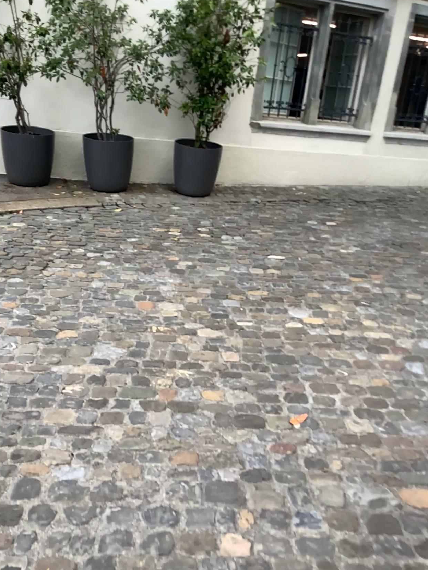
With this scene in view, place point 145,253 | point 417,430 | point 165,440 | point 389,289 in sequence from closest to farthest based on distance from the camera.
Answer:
point 165,440, point 417,430, point 389,289, point 145,253

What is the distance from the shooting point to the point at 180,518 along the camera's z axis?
65.6 inches

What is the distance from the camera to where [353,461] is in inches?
78.3

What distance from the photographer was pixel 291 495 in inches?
70.9

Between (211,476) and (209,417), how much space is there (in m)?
0.35

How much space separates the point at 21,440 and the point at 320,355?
1476 mm

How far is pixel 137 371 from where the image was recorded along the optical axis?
2455 mm

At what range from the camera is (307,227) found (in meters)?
5.02

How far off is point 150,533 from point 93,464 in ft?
1.20

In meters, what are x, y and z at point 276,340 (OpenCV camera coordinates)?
(0.33, 0.29, 2.86)

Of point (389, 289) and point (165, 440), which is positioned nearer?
point (165, 440)

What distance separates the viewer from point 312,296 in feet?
11.3

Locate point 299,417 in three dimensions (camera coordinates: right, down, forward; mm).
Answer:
(349, 543, 2220)

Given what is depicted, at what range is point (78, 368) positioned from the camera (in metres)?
2.43

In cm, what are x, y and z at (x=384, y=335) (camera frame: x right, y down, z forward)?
(94, 28, 302)

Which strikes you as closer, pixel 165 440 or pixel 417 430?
pixel 165 440

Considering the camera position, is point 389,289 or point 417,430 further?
point 389,289

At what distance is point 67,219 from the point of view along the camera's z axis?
470 centimetres

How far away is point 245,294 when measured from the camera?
11.1 ft

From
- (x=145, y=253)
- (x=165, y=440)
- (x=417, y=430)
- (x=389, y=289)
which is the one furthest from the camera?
(x=145, y=253)

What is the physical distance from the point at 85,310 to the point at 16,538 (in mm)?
1588

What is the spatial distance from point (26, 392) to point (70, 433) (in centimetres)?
35

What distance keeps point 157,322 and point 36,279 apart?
0.95 meters
